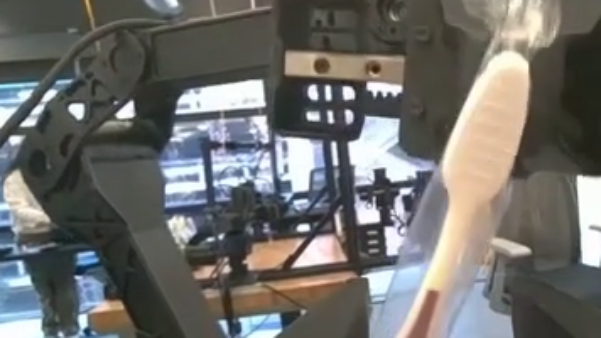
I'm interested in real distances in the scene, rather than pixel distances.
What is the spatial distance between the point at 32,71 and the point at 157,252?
182.00 inches

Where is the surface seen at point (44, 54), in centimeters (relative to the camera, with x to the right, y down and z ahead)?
(-188.6, -84.8, 453.2)

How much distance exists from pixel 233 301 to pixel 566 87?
152.6 centimetres

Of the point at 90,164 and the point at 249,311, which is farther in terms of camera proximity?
the point at 249,311

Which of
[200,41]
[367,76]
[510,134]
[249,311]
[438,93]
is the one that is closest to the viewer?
[510,134]

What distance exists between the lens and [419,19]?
0.18 metres

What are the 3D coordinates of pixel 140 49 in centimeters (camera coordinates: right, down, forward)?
(-9.6, -7.3, 36.5)

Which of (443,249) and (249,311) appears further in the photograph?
(249,311)

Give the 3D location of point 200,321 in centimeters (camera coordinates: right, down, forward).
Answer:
(-6.7, 10.6, 38.8)

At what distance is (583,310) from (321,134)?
0.15 metres

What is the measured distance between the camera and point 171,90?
37.9cm

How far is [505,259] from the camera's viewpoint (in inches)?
88.62

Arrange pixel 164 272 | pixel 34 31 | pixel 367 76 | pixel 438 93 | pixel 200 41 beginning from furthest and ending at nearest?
pixel 34 31, pixel 164 272, pixel 200 41, pixel 367 76, pixel 438 93

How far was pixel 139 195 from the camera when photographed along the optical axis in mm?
404

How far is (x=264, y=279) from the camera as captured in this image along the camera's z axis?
5.646 feet

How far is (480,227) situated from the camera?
0.406 feet

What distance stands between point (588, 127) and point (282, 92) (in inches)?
4.60

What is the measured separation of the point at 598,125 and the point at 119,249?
1.027 ft

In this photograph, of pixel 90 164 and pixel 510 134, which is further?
pixel 90 164

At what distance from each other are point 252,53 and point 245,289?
1374mm

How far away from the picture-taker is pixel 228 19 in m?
0.34

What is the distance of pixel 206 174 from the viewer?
12.698 feet

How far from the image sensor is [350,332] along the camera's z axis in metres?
0.08
